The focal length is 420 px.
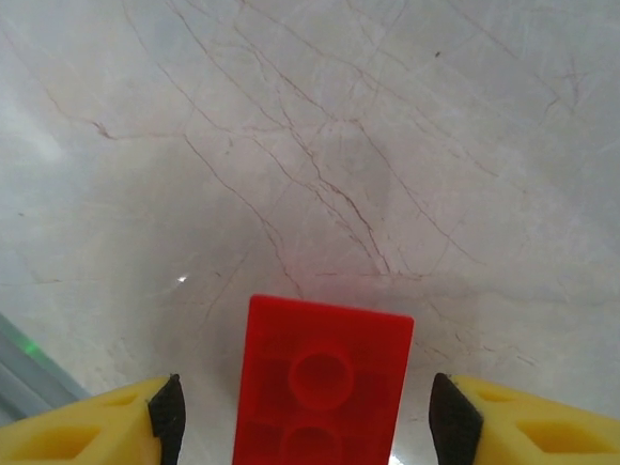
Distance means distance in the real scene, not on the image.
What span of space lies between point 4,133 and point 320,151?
0.078 metres

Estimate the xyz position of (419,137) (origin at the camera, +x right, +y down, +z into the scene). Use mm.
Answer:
(25, -22, 98)

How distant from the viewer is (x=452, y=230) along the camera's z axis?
0.329 ft

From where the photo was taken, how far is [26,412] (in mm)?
112

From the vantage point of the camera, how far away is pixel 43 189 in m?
0.103

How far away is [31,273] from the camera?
10.5cm

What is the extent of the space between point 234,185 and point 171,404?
50 millimetres

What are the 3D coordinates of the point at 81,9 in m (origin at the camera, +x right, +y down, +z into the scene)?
(-0.054, -0.053, 0.097)

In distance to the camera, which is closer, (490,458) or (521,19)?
(490,458)

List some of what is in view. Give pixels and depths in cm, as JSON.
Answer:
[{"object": "red brick", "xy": [321, 400], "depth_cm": 8.2}, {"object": "tabletop", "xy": [305, 142], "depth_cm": 9.9}]

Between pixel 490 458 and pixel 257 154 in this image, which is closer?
pixel 490 458

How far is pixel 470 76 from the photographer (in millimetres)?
96

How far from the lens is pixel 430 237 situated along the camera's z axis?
0.101m

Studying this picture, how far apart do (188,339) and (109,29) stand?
77 millimetres

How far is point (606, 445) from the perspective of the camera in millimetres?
62

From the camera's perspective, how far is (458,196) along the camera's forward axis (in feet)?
0.326

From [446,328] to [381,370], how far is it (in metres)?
0.029

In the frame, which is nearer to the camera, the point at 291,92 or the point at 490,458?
the point at 490,458
